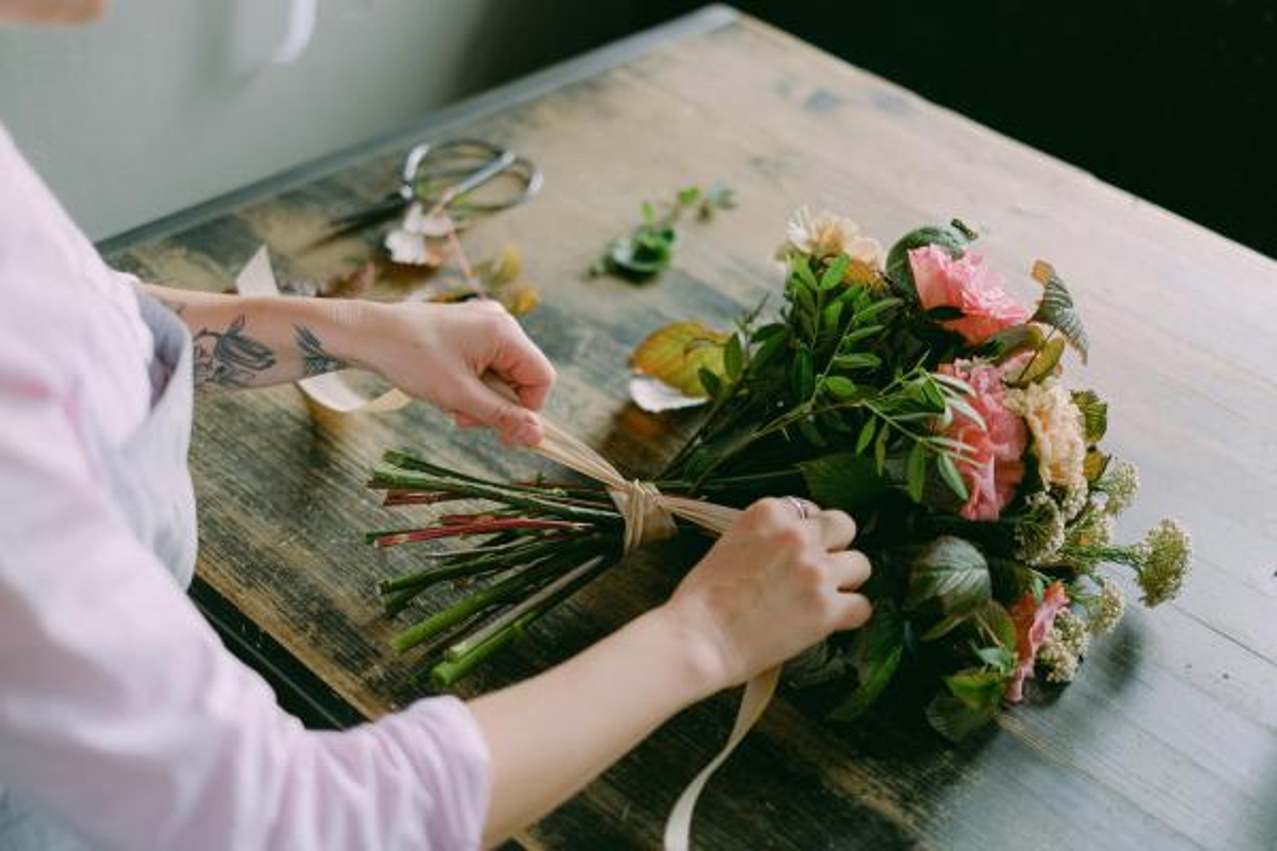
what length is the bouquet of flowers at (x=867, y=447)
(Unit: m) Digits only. 0.410
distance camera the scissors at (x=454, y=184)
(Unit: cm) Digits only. 137.7
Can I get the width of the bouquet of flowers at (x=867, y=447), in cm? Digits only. 26.2
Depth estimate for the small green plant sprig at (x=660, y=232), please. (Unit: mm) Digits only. 1338
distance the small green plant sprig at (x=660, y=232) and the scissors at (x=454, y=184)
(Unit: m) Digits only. 0.157
